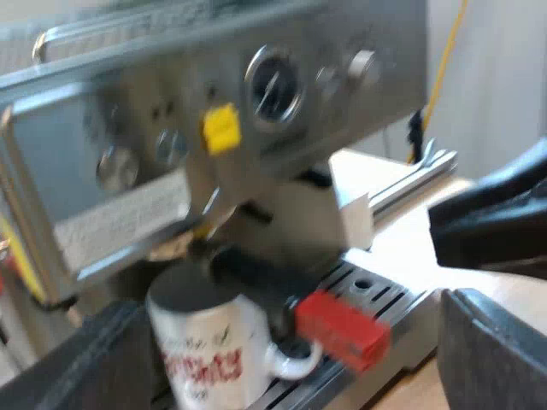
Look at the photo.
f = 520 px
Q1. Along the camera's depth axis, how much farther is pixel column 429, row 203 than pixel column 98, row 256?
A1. 48.0cm

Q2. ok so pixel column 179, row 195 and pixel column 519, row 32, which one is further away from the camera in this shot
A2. Pixel column 519, row 32

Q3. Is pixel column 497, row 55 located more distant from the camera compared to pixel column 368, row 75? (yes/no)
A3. Yes

